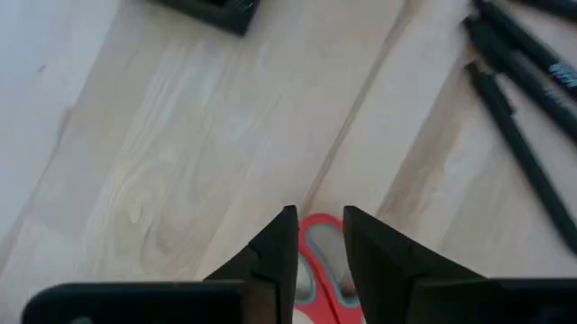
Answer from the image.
**Question:** Pick the nearer of the spot at (x=17, y=227) and the spot at (x=224, y=270).
**Answer:** spot at (x=224, y=270)

**Question:** Would you say the spot at (x=271, y=280) or the spot at (x=163, y=271) is farther from the camera?
**Answer:** spot at (x=163, y=271)

**Question:** Depth of the red-handled scissors at (x=322, y=276) from the viewer? [inches] Number only.
**Answer:** 8.1

**Question:** How far would I have to move to get from the spot at (x=445, y=52) to the red-handled scissors at (x=322, y=276) in a straight line? [inches] Number only.
**Answer:** 7.0

**Question:** What depth would a depth sensor at the camera report for the spot at (x=70, y=138)? [inches] Number only.
**Answer:** 8.8

